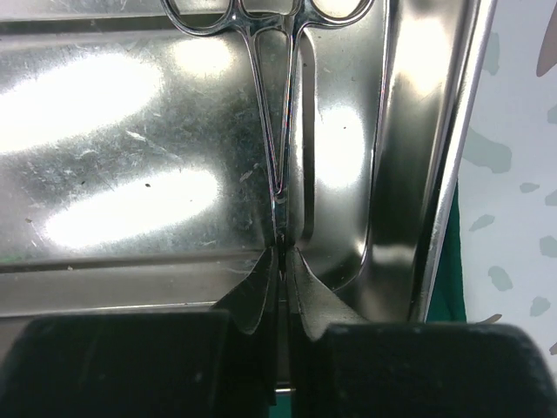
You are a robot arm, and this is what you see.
- pixel [305, 90] camera range: 11.9 centimetres
- nearest to cam (pixel [211, 91]|pixel [472, 311]): pixel [211, 91]
- measured distance pixel [94, 122] to pixel [305, 90]: 7.5 centimetres
- pixel [179, 306] camera depth: 16.0 centimetres
- depth order pixel [94, 122] vs pixel [493, 307] - farther: pixel [493, 307]
